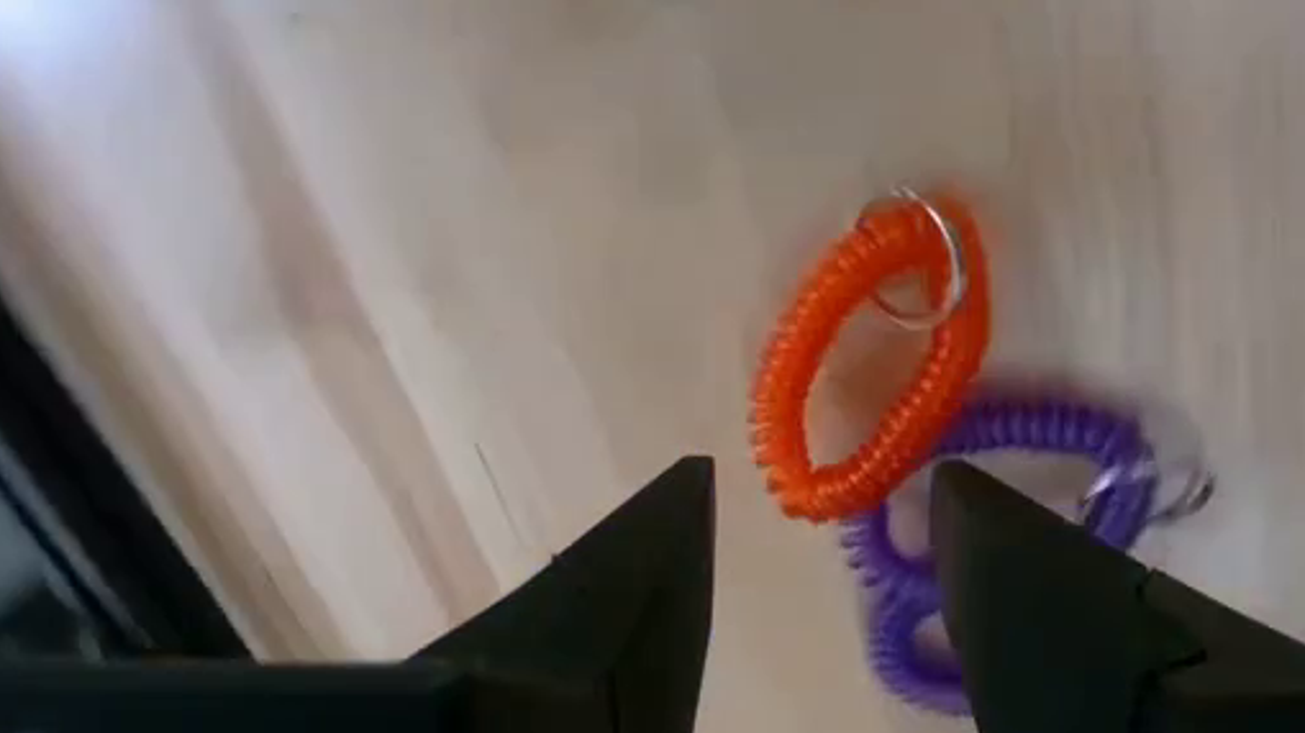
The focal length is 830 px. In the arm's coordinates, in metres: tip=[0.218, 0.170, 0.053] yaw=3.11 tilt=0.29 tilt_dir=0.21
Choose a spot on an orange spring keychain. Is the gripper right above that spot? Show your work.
Orange spring keychain: at (865, 365)
Going straight down, the gripper lands at: (899, 347)
Error right in the picture ≈ -0.007 m
Error up in the picture ≈ -0.005 m
Picture right, in the arm's axes = (cos(yaw), sin(yaw)) = (cos(3.11), sin(3.11)) = (-1.000, 0.032)
Picture up, in the arm's axes = (-sin(yaw), cos(yaw)) = (-0.032, -1.000)
Move = error right × picture right + error up × picture up = -0.007 × (-1.000, 0.032) + (-0.005) × (-0.032, -1.000) = (0.007, 0.005) m
Target = tip + move = (0.218, 0.170) + (0.007, 0.005) = (0.225, 0.175) m
Length of the move = √(0.007² + 0.005²) = 0.009 m
Lined up (within 0.02 m)? 0.009 < 0.02, so yes
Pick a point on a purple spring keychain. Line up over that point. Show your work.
Purple spring keychain: at (1044, 426)
Going straight down, the gripper lands at: (899, 347)
Error right in the picture ≈ 0.028 m
Error up in the picture ≈ -0.012 m
Picture right, in the arm's axes = (cos(yaw), sin(yaw)) = (cos(3.11), sin(3.11)) = (-1.000, 0.032)
Picture up, in the arm's axes = (-sin(yaw), cos(yaw)) = (-0.032, -1.000)
Move = error right × picture right + error up × picture up = 0.028 × (-1.000, 0.032) + (-0.012) × (-0.032, -1.000) = (-0.028, 0.013) m
Target = tip + move = (0.218, 0.170) + (-0.028, 0.013) = (0.190, 0.183) m
Length of the move = √((-0.028)² + 0.013²) = 0.031 m
Lined up already (within 0.02 m)? 0.031 ≥ 0.02, so no
